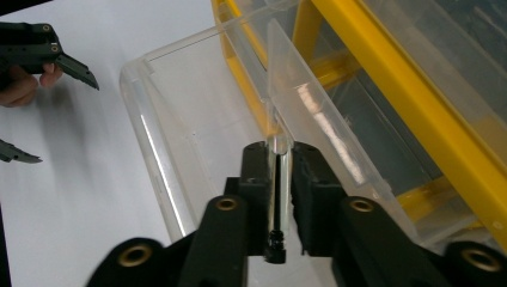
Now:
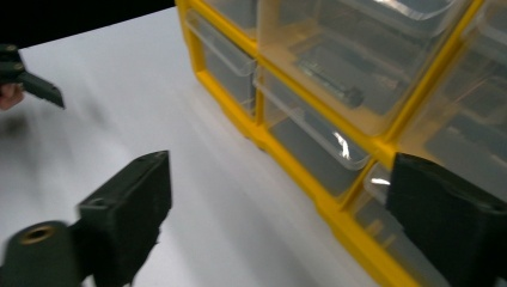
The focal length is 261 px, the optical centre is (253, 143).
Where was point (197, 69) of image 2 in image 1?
[227, 56]
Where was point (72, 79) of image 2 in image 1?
[107, 44]
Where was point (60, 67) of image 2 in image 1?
[96, 27]
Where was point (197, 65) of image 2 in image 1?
[227, 52]
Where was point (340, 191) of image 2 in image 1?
hidden
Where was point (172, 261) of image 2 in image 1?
hidden
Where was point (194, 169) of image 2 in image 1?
[212, 163]
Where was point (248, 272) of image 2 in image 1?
hidden
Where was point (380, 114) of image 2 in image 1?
hidden
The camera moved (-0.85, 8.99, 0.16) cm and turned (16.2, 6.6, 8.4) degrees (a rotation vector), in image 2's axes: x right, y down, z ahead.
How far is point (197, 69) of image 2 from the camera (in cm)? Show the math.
In image 1: (227, 56)
Lens distortion: small
Corrected for the turn = (227, 56) rotated by (-16.2, -6.6, -8.4) degrees = (191, 138)
Shift in y = 138 − 69 = 69 px
Pixels from centre = 138 − 143 = -5 px
Depth = (focal length × move down − pixels from centre × move ahead) ÷ shift = (261 × 8.99 − (-5) × 0.16) ÷ 69 = (2346.39 − (-0.8)) ÷ 69 = 2347.19 ÷ 69 = 34.0 cm
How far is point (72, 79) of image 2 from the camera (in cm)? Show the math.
In image 1: (107, 44)
Lens distortion: small
Corrected for the turn = (107, 44) rotated by (-16.2, -6.6, -8.4) degrees = (66, 142)
Shift in y = 142 − 79 = 63 px
Pixels from centre = 142 − 143 = -1 px
Depth = (focal length × move down − pixels from centre × move ahead) ÷ shift = (261 × 8.99 − (-1) × 0.16) ÷ 63 = (2346.39 − (-0.16)) ÷ 63 = 2346.55 ÷ 63 = 37.2 cm
